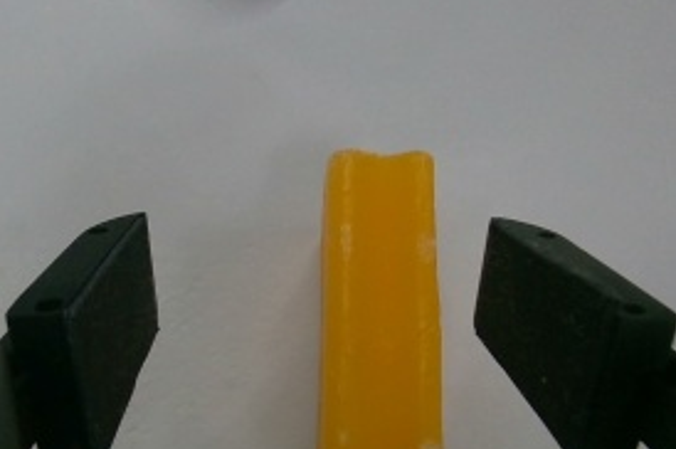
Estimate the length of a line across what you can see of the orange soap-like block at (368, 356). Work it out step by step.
Actual span ≈ 2.9 cm
Endpoints: (321, 356), (440, 356)
Span in the image = 440 - 321 = 119 px
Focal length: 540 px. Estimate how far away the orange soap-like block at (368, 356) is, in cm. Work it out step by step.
Distance from the camera = focal length · actual span / span in the image = 540 · 2.9 / 119 = 13.2 cm
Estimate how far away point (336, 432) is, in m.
0.126
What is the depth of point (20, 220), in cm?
21.6
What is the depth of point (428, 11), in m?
0.235
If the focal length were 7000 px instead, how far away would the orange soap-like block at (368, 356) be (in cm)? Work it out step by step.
Distance from the camera = focal length · actual span / span in the image = 7000 · 2.9 / 119 = 170.6 cm
